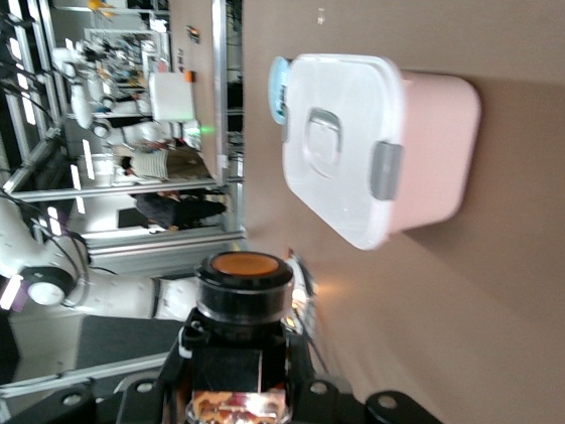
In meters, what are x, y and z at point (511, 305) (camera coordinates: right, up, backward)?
(0.276, -0.113, -0.474)

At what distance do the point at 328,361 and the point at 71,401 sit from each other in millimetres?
968

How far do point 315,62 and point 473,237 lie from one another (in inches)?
13.04

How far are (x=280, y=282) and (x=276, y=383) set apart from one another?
0.036 meters

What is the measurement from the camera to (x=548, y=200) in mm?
419

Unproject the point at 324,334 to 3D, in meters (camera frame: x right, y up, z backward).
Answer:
(0.109, -0.319, -1.012)

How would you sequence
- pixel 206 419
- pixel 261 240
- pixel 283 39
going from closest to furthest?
pixel 206 419
pixel 283 39
pixel 261 240

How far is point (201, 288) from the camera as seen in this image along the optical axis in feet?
0.456

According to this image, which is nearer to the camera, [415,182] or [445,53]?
[415,182]

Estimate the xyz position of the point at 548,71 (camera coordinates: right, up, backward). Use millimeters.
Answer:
(272, 145, -406)

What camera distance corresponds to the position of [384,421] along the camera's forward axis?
0.332 feet

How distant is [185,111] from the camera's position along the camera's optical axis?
290.2cm

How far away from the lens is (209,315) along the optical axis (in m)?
0.138

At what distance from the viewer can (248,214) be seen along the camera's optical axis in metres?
1.664

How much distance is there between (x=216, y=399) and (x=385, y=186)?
35.6 cm

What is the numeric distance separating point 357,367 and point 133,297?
0.599 m

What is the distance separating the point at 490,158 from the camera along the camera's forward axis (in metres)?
0.482

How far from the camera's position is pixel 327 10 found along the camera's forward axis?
0.839m

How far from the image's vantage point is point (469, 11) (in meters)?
0.492

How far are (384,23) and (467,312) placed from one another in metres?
0.477

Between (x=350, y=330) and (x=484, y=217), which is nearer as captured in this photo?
(x=484, y=217)

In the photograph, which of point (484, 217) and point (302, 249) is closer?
point (484, 217)

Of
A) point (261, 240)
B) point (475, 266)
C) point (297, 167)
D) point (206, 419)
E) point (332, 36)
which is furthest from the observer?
point (261, 240)
